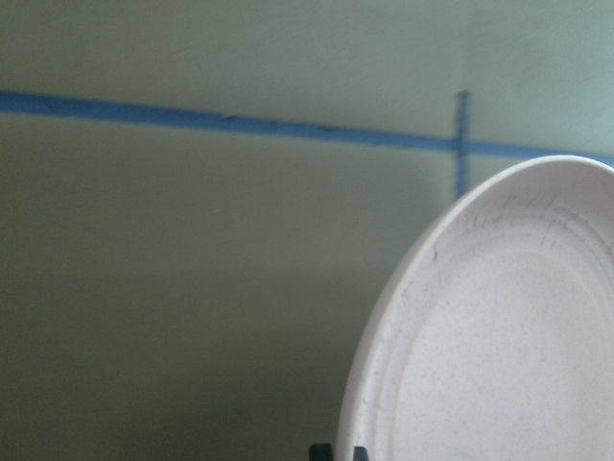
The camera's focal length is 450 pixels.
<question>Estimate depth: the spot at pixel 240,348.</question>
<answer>24cm</answer>
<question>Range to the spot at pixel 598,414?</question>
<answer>23cm</answer>
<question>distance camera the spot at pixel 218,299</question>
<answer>24cm</answer>
